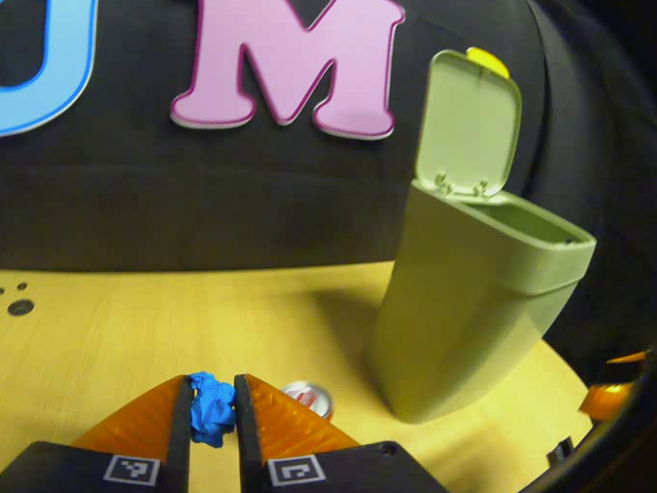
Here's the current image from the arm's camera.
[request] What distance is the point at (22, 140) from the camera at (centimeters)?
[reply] 25 centimeters
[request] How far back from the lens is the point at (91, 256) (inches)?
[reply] 16 inches
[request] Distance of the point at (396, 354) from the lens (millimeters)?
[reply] 378 millimeters
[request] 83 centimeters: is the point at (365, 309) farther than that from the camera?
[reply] no
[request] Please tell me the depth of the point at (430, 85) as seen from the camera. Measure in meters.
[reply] 0.31 meters
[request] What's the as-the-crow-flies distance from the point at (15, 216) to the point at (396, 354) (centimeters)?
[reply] 62 centimeters
